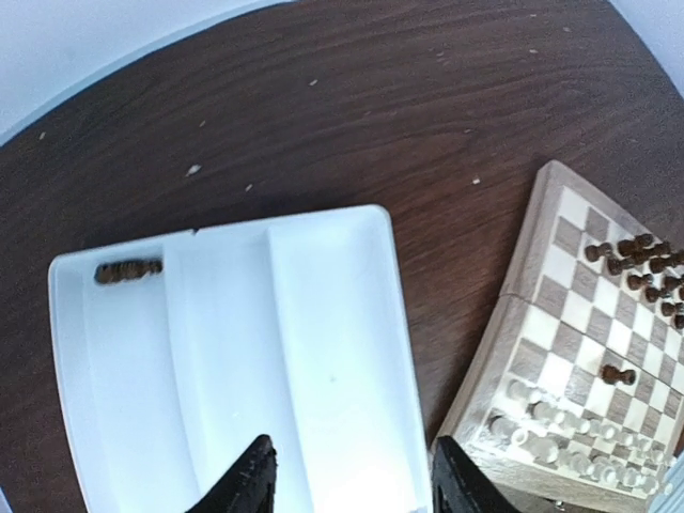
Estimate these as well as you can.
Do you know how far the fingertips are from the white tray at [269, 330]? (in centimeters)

18.4

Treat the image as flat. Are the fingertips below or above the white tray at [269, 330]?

below

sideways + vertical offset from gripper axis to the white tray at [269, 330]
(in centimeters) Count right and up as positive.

-6.5, -6.7

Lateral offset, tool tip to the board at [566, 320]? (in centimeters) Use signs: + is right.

17.9

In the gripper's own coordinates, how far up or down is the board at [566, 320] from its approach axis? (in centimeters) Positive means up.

-6.3

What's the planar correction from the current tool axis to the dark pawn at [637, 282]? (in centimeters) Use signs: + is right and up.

27.5, -4.0

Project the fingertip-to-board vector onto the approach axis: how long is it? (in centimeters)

16.1

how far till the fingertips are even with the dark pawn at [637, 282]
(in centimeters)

18.4

